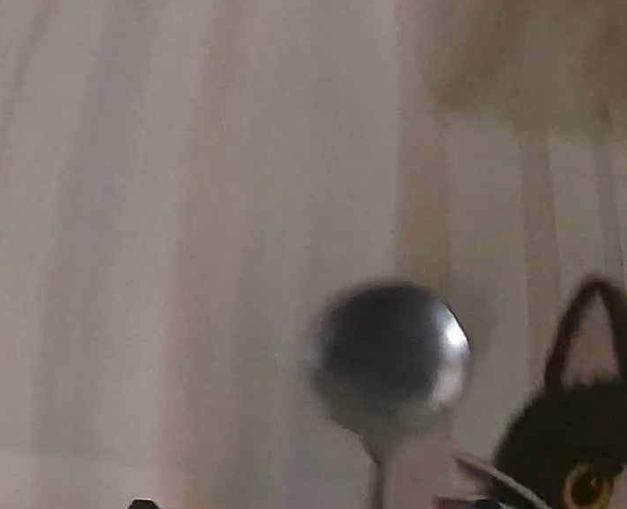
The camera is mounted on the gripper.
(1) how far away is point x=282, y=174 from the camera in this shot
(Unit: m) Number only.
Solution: 0.159
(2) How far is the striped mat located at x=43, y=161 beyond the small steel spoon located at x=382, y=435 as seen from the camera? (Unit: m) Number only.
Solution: 0.024
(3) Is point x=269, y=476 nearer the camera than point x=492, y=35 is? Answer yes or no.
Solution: Yes
